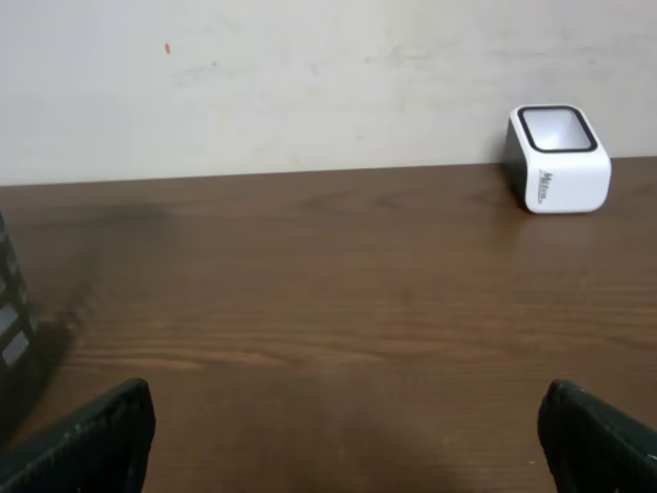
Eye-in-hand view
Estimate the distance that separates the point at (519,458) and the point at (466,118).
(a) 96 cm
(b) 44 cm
(b)
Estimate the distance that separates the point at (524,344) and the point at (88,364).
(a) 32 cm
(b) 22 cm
(a)
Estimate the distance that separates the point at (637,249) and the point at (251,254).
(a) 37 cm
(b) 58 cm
(a)
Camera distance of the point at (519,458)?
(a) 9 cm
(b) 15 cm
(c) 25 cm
(c)
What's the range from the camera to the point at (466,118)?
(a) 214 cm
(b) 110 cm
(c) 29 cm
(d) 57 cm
(d)
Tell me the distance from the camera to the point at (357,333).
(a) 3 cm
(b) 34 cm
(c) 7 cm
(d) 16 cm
(b)
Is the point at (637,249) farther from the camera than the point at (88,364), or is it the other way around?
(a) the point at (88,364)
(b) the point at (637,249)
(b)
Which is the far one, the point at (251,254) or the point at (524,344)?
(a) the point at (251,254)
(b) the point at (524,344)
(a)
